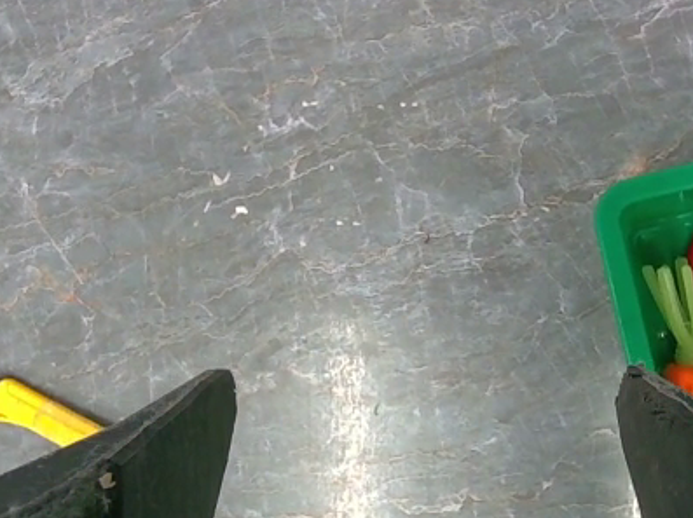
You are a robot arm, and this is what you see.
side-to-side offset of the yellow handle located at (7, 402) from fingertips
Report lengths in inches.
10.8 in left
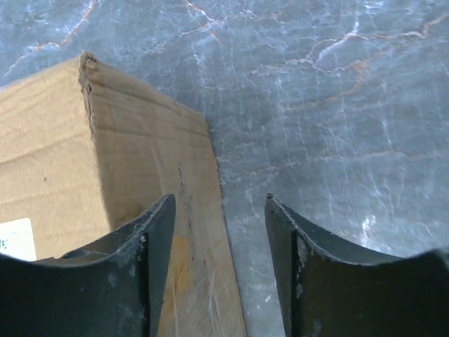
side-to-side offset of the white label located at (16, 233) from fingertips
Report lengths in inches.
4.3 in left
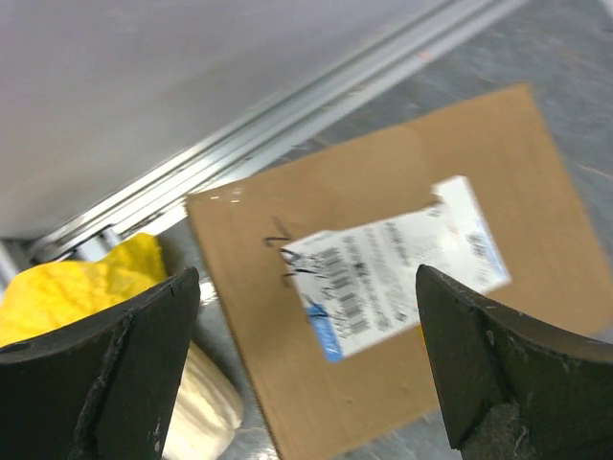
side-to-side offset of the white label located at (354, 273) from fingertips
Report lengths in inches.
1.1 in right
